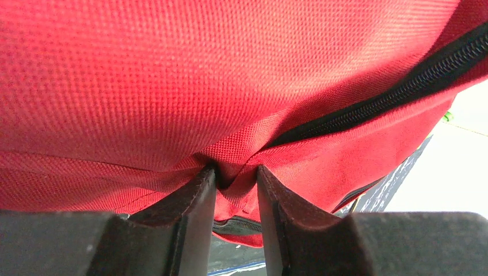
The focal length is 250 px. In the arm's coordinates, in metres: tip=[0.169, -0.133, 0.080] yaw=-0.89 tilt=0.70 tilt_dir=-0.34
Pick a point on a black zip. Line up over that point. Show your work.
Black zip: pixel (441, 69)
Where the gripper would land: (235, 169)
Error right in the picture ≈ 0.091 m
Error up in the picture ≈ 0.059 m
Picture right, in the arm's axes = (cos(yaw), sin(yaw)) = (cos(-0.89), sin(-0.89)) = (0.629, -0.777)
Picture up, in the arm's axes = (-sin(yaw), cos(yaw)) = (0.777, 0.629)
Move = error right * picture right + error up * picture up = 0.091 * (0.629, -0.777) + 0.059 * (0.777, 0.629) = (0.103, -0.034) m
New position = tip + move = (0.169, -0.133) + (0.103, -0.034) = (0.272, -0.167) m
Length of the move = sqrt(0.103^2 + (-0.034)^2) = 0.108 m
Lined up before the move (within 0.02 m)? 0.108 >= 0.02, so no
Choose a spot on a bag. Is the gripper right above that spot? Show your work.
Bag: pixel (155, 88)
Where the gripper would land: (235, 169)
Error right in the picture ≈ -0.043 m
Error up in the picture ≈ 0.063 m
Picture right, in the arm's axes = (cos(yaw), sin(yaw)) = (cos(-0.89), sin(-0.89)) = (0.629, -0.777)
Picture up, in the arm's axes = (-sin(yaw), cos(yaw)) = (0.777, 0.629)
Move = error right * picture right + error up * picture up = -0.043 * (0.629, -0.777) + 0.063 * (0.777, 0.629) = (0.022, 0.073) m
New position = tip + move = (0.169, -0.133) + (0.022, 0.073) = (0.191, -0.060) m
Length of the move = sqrt(0.022^2 + 0.073^2) = 0.076 m
Lined up (within 0.02 m)? 0.076 >= 0.02, so no
